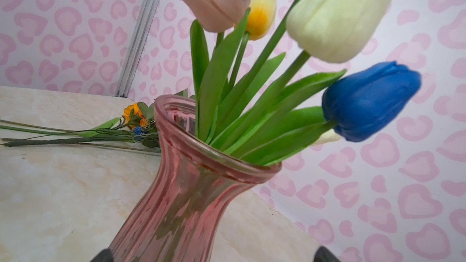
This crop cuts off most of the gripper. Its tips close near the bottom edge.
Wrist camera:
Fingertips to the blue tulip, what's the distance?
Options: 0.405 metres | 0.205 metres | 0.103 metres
0.103 metres

